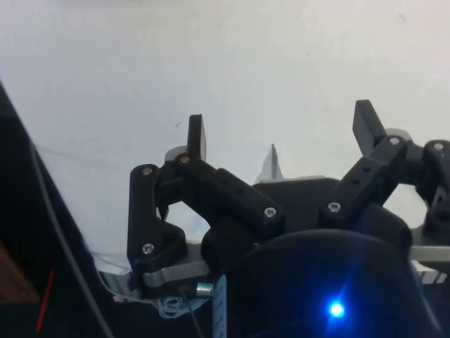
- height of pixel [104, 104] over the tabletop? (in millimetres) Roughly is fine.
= 0
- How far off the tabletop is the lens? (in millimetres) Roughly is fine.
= 502
